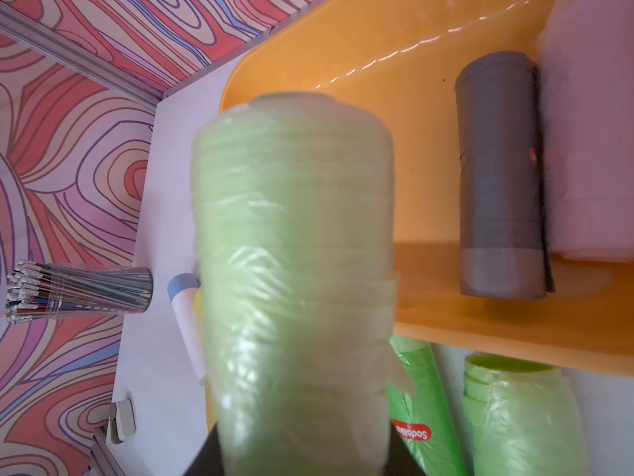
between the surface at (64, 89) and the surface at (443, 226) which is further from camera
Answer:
I'd go with the surface at (64, 89).
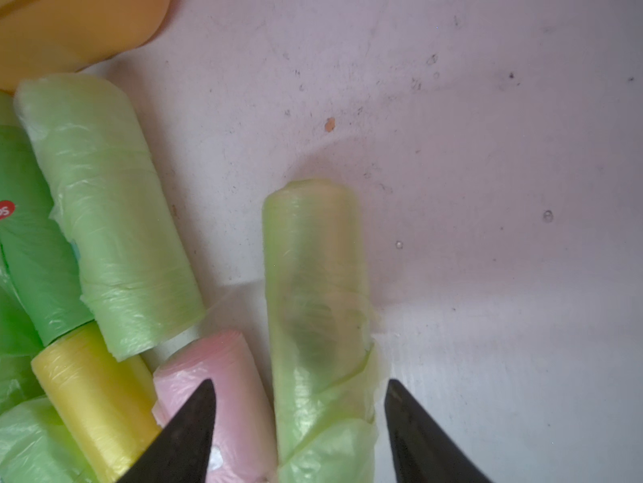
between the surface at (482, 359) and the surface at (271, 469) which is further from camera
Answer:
I'd go with the surface at (482, 359).
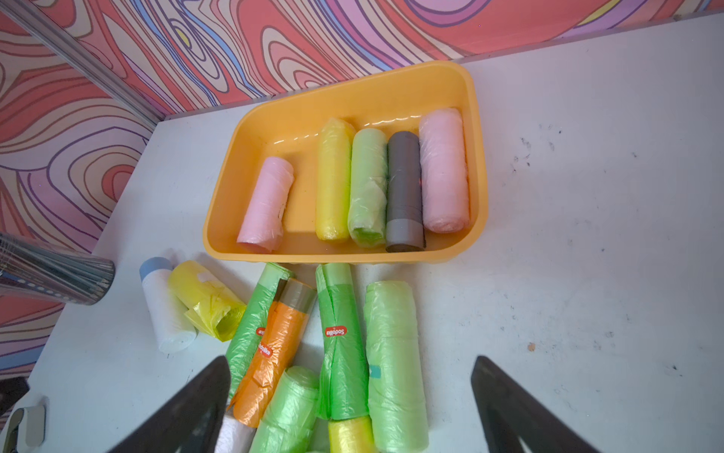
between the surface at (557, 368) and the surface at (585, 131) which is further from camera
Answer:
I'd go with the surface at (585, 131).
